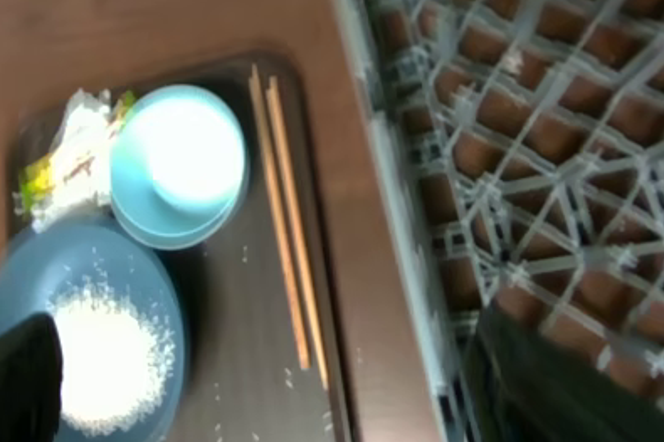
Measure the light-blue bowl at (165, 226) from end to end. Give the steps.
Actual size ≈ 13.0 cm
Opposite edges: (179, 86), (179, 247)
Size in the image = 247 - 86 = 161 px
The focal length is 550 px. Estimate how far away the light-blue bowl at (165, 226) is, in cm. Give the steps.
Depth = focal length * actual size / size in the image = 550 * 13.0 / 161 = 44.4 cm
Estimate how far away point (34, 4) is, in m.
0.581
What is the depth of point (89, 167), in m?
0.486
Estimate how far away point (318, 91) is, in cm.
45.2
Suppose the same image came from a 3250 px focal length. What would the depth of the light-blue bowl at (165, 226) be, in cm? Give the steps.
Depth = focal length * actual size / size in the image = 3250 * 13.0 / 161 = 262.4 cm
